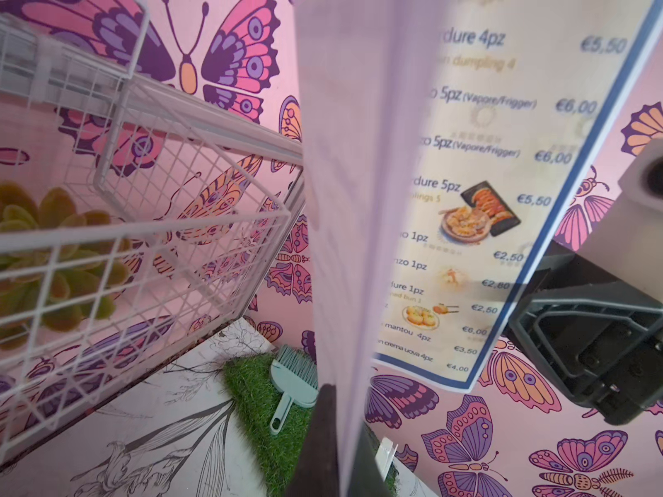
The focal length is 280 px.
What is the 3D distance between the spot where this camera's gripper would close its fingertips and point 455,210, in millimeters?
98

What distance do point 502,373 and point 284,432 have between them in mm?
428

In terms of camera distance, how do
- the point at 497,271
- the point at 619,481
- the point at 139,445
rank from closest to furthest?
1. the point at 497,271
2. the point at 139,445
3. the point at 619,481

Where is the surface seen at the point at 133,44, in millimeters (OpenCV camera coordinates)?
(-154, -150, 219)

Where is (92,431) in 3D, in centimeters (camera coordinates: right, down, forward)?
(-30.7, 22.0, 37.0)

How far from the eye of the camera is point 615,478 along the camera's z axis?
510 millimetres

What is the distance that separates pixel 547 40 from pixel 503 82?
0.058 feet

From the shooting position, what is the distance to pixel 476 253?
5.60 inches

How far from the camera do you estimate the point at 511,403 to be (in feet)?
1.803

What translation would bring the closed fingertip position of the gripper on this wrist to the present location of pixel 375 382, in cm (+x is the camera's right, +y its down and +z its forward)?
(9.8, 23.6, 54.2)

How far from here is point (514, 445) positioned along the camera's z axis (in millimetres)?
559

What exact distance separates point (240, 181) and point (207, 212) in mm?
68

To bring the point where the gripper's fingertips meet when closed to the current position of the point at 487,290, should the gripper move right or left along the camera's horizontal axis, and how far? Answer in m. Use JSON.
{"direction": "right", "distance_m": 0.081}

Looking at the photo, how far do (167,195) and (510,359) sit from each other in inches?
25.02

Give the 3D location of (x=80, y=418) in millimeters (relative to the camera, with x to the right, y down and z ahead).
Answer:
(-331, 210, 381)

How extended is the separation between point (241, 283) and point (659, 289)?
0.619 m

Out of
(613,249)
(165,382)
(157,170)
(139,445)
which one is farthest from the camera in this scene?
(165,382)

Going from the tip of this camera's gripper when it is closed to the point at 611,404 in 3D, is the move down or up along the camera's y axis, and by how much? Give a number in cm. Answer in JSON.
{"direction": "down", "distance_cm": 3.6}

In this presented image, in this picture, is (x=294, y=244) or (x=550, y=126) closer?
(x=550, y=126)

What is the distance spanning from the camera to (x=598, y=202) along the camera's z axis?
46.7 centimetres

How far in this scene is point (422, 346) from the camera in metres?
0.175

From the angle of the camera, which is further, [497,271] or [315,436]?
[497,271]

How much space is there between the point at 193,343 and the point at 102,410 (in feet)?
0.591

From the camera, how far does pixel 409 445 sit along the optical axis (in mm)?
635

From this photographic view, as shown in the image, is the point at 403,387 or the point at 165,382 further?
the point at 403,387

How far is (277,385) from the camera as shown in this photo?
1.796 ft

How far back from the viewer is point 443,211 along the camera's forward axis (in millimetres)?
138
